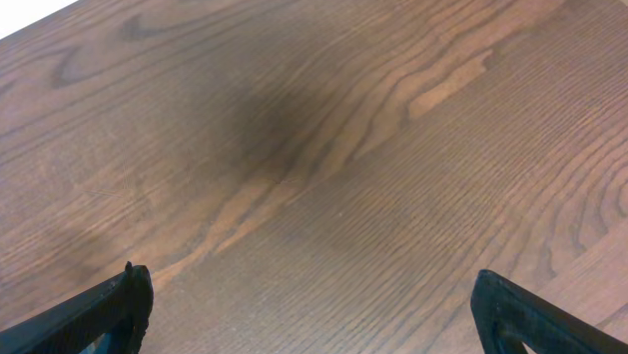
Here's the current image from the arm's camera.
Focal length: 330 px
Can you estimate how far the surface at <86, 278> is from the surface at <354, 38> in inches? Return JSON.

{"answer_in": 13.7}

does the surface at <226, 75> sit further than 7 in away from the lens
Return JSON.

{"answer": true}

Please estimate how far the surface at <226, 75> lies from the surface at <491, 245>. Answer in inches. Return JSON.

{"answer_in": 11.9}

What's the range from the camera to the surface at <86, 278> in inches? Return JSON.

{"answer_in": 11.1}

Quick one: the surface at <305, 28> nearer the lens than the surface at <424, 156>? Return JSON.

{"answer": false}

